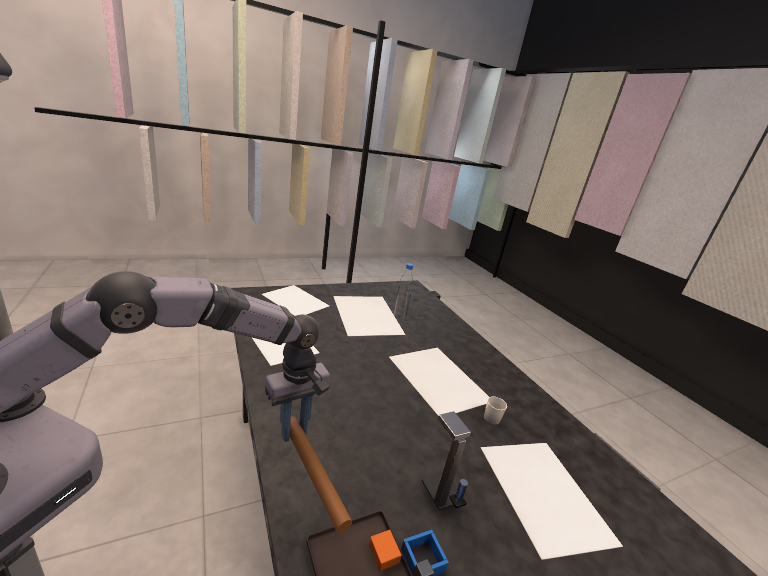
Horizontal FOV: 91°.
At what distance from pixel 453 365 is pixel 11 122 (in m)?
3.92

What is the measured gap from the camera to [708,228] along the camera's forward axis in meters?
2.50

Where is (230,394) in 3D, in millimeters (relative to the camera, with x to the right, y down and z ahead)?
(-940, 652, 2309)

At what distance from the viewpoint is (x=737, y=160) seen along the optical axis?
2.35 m

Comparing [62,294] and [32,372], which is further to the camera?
[62,294]

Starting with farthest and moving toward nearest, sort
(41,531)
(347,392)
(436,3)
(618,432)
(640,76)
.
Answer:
(436,3)
(640,76)
(618,432)
(41,531)
(347,392)

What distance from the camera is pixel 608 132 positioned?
305.5cm

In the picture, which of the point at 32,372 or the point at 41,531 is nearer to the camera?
the point at 32,372

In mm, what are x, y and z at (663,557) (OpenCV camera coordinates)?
(699, 674, 943)

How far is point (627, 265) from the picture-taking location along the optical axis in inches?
137.81

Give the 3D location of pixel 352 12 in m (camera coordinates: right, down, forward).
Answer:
(-0.304, -2.660, 3.639)

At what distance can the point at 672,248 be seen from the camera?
269.6 centimetres

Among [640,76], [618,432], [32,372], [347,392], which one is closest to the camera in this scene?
[32,372]

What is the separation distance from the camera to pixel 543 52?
13.884ft

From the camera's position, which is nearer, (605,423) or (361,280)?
(605,423)

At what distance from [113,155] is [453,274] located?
374.7 cm

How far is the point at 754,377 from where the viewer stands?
272.4 centimetres

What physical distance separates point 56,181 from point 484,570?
4220 millimetres

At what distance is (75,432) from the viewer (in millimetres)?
665

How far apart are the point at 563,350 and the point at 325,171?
305.5cm

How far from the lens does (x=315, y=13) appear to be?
11.548ft

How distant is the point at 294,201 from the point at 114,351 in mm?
1826

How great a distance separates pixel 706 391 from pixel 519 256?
2.26 m
